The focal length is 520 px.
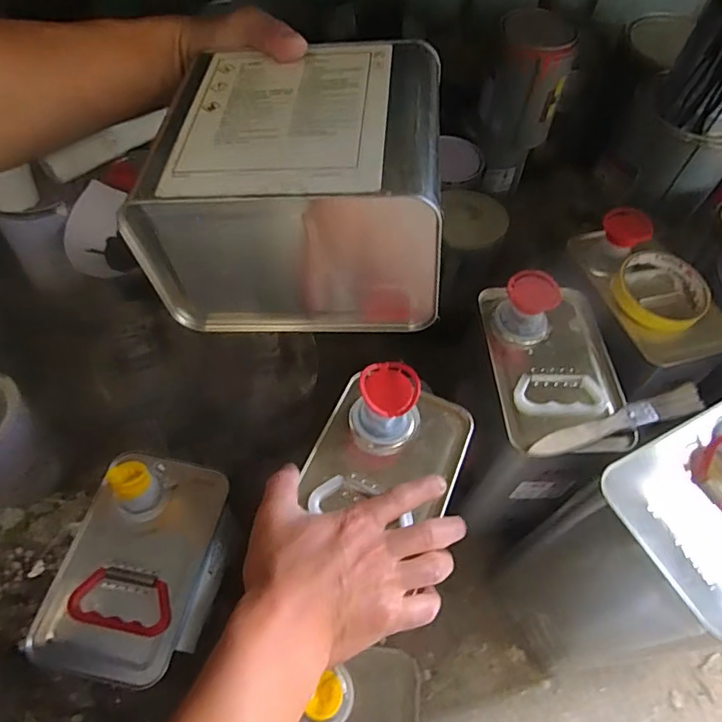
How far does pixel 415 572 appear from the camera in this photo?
1.094 feet

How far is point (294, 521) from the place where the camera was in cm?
33.5

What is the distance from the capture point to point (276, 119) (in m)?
0.310

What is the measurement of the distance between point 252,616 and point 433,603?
0.400 ft

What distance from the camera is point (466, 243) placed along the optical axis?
0.642 metres

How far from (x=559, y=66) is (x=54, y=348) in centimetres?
72.9

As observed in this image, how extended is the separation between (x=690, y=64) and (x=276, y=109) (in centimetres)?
59.2

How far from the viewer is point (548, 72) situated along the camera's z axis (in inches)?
25.78

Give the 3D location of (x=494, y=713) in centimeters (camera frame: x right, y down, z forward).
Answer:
(13.5, 35.8, 52.0)

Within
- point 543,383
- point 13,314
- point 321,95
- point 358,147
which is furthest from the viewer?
point 13,314

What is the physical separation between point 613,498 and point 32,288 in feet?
2.344

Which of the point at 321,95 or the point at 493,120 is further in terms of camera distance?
the point at 493,120

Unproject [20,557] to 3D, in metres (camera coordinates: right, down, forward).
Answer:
(-0.373, 0.217, 0.575)

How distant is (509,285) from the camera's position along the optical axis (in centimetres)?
44.8

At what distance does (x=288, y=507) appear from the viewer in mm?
346

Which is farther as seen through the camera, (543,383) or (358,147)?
(543,383)

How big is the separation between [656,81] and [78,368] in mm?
876

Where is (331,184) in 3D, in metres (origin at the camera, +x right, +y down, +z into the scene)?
(-0.015, -0.091, 0.274)

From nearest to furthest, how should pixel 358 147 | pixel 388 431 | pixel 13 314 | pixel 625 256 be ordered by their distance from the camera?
pixel 358 147 → pixel 388 431 → pixel 625 256 → pixel 13 314

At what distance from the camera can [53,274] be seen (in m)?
0.692

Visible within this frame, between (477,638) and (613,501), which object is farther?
(477,638)

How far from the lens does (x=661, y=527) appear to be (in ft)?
1.126

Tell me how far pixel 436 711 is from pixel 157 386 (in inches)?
16.95
